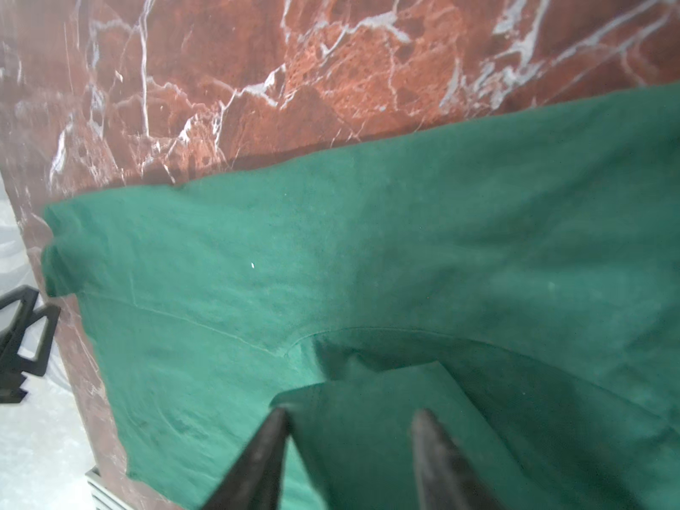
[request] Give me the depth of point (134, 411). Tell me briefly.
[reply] Looks like 40.4 centimeters.
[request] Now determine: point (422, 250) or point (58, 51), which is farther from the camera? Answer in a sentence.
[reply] My answer is point (58, 51).
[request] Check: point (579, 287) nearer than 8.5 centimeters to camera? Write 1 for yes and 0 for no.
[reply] 0
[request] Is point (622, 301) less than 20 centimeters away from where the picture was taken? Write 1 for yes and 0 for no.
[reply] 1
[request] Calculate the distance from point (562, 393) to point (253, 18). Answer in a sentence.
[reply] I get 26.4 centimeters.
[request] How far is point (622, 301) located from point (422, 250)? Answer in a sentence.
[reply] I get 8.7 centimeters.
